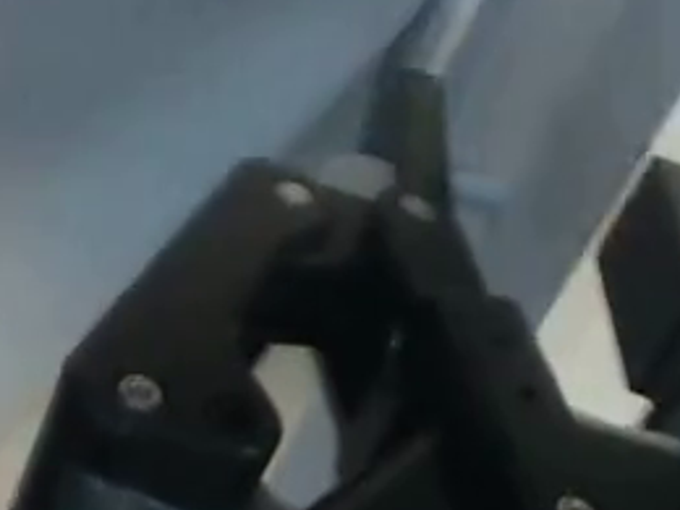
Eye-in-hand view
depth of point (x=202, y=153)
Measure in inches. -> 22.9 in
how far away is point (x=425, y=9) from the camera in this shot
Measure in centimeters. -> 59.1 cm
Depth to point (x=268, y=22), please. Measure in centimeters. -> 56.4 cm
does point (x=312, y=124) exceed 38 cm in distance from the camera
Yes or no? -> yes
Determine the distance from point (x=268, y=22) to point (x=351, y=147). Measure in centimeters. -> 7.8 cm
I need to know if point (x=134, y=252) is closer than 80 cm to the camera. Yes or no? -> yes
